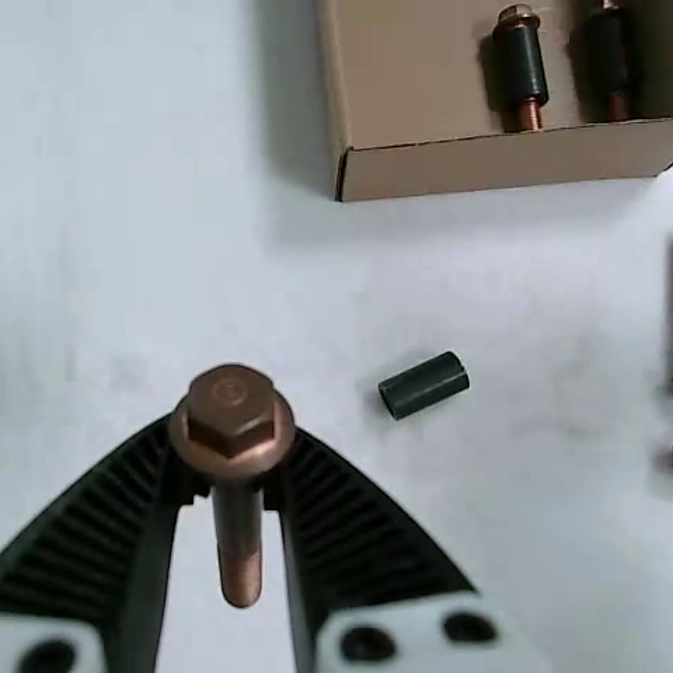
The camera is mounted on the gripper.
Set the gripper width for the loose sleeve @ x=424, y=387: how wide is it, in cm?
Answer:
Around 1.7 cm across.
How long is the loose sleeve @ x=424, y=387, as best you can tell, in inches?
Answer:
1.4 in.
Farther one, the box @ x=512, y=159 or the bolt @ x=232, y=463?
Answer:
I'd go with the box.
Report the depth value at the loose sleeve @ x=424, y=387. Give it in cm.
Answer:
It's roughly 26.2 cm from the lens.
